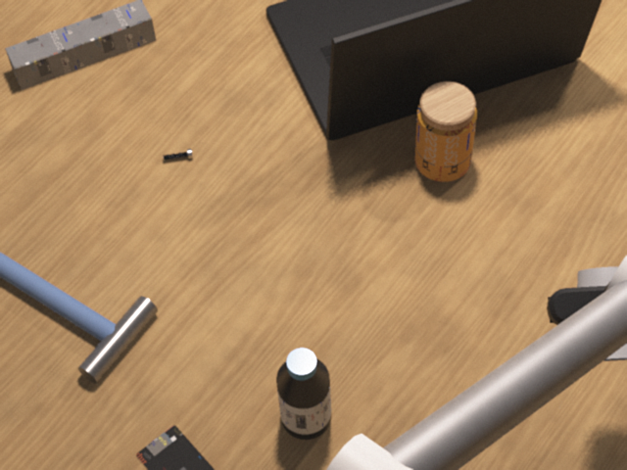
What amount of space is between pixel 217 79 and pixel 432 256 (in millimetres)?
382

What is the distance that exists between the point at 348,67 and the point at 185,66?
1.004 ft

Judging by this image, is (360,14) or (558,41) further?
(360,14)

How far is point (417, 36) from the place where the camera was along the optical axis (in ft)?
4.86

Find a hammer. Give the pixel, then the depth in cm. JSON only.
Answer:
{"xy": [83, 317], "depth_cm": 147.8}

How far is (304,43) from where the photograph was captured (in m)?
1.71

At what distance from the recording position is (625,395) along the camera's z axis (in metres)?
1.43

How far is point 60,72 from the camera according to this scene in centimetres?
169.9

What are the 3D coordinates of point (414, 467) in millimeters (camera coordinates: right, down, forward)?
(66, 151, 843)

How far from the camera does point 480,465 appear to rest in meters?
1.39

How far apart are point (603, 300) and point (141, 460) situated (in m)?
0.62

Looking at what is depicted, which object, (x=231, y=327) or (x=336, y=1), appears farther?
(x=336, y=1)

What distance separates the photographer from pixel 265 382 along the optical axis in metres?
1.45

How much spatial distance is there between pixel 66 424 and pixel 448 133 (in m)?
0.54

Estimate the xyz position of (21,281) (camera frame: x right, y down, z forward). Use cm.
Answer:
(-33.9, 5.4, 150.8)

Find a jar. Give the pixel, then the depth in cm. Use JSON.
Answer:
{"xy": [445, 131], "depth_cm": 150.9}

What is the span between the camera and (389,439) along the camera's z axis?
1.41 m

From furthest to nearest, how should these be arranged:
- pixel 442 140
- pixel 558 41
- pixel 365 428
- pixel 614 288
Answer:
pixel 558 41 → pixel 442 140 → pixel 365 428 → pixel 614 288

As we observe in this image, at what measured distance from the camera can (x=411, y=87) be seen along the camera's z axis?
5.197 feet
